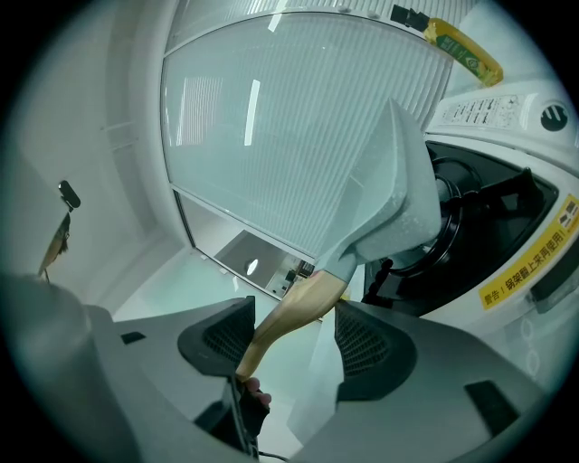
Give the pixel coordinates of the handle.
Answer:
(292, 316)

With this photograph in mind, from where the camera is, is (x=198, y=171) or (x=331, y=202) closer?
(x=331, y=202)

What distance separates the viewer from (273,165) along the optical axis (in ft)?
1.79

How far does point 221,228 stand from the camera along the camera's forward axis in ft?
6.16

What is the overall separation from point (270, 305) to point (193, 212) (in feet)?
4.99

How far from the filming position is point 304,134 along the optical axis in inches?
16.99

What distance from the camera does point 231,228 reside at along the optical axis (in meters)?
1.94

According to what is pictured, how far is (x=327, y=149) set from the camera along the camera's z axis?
440mm

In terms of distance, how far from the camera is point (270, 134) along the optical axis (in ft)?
1.54

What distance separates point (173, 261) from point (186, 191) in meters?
1.08

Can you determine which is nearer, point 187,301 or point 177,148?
point 177,148

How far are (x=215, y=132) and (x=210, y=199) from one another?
42.5cm

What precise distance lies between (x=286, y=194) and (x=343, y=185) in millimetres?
252

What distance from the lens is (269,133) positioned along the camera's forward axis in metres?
0.47

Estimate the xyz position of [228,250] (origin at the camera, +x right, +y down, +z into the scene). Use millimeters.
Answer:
(-904, 267, 1871)

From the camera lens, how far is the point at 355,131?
0.37 meters

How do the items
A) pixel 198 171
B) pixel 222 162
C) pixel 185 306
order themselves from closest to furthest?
pixel 222 162 → pixel 198 171 → pixel 185 306

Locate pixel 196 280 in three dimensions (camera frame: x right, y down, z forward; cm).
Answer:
(-107.0, 54.9, 133.0)

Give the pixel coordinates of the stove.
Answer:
(507,239)
